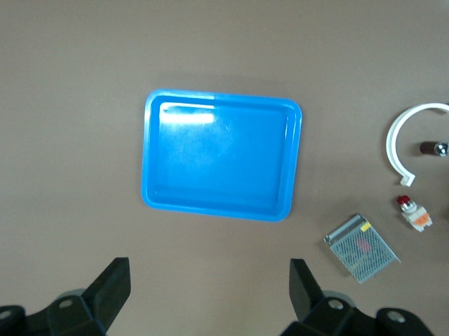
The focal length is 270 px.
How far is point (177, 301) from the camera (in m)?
0.67
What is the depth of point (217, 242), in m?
0.64
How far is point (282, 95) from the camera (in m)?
0.59
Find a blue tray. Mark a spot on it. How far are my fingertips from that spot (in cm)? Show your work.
Where the fingertips would meet: pixel (209, 273), depth ≈ 16.4 cm
Blue tray: pixel (220, 150), depth ≈ 61.3 cm
Ahead = object depth - fingertip depth = 61.3 - 16.4 = 44.9 cm
Right of the fingertips ≈ -0.3 cm
Down from the fingertips ≈ -10.8 cm
Distance = sqrt(ahead^2 + right^2 + down^2) = sqrt(44.9^2 + (-0.3)^2 + (-10.8)^2) = 46.2 cm
